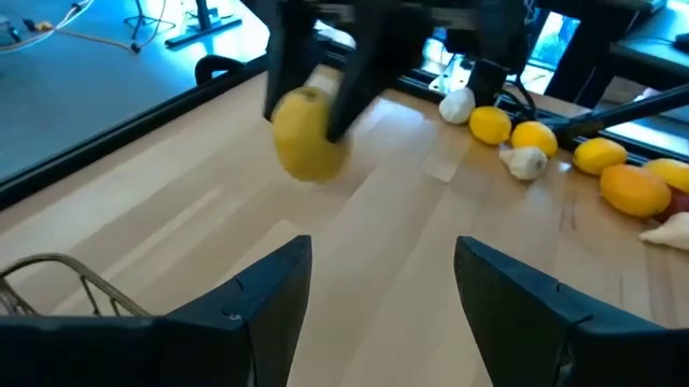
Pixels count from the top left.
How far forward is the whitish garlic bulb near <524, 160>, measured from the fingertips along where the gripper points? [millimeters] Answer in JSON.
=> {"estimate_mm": 347}
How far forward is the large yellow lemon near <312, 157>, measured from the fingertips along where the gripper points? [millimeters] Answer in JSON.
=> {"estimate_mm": 113}
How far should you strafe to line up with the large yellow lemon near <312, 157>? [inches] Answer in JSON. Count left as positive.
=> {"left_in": 1.3}
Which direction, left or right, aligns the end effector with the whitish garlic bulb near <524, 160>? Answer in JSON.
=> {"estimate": "right"}
